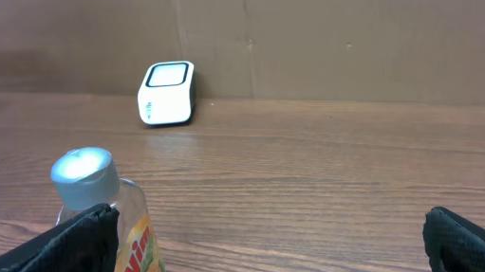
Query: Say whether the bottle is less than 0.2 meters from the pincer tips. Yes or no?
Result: Yes
